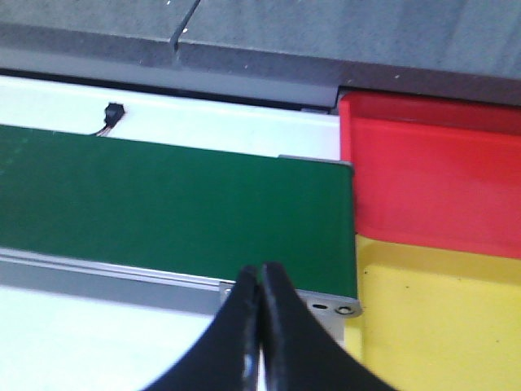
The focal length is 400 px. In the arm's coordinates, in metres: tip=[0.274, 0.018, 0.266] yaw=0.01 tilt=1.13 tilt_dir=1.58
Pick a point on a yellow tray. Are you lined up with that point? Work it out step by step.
Yellow tray: pixel (438, 327)
Spot straight below the gripper: below the image
Error right in the image: about 0.159 m
Error up in the image: about 0.108 m
Image right, in the arm's axes = (cos(yaw), sin(yaw)) = (cos(0.01), sin(0.01)) = (1.000, 0.010)
Image up, in the arm's axes = (-sin(yaw), cos(yaw)) = (-0.010, 1.000)
Move = error right * image right + error up * image up = 0.159 * (1.000, 0.010) + 0.108 * (-0.010, 1.000) = (0.158, 0.110) m
Goal = tip + move = (0.274, 0.018) + (0.158, 0.110) = (0.432, 0.128) m
Length of the move = sqrt(0.158^2 + 0.110^2) = 0.193 m
Lined up (within 0.02 m)? 0.193 >= 0.02, so no
